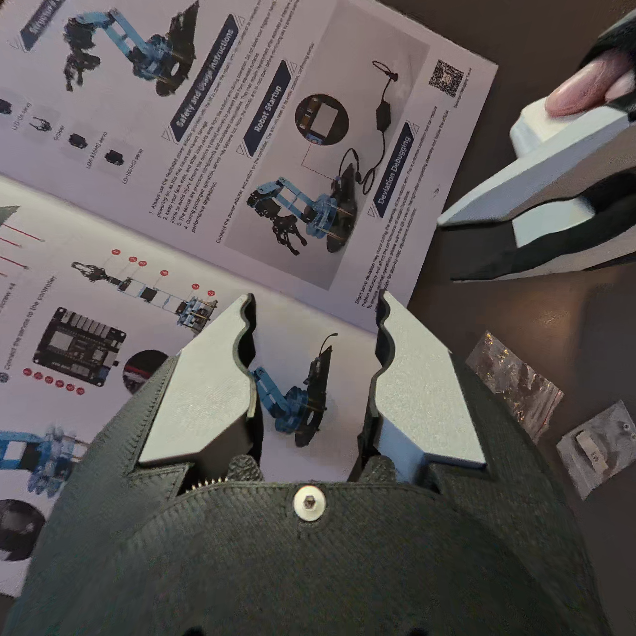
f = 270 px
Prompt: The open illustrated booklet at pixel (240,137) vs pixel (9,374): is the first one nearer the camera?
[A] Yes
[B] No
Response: B

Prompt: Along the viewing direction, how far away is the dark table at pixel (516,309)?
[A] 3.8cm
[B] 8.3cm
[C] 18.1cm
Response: C

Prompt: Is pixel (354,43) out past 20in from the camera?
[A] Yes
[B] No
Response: B

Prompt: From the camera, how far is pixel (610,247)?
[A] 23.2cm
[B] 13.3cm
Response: B

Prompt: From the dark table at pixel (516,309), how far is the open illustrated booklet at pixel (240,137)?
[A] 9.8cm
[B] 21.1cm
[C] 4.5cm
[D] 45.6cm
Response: B

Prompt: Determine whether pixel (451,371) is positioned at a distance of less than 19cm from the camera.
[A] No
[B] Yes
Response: B

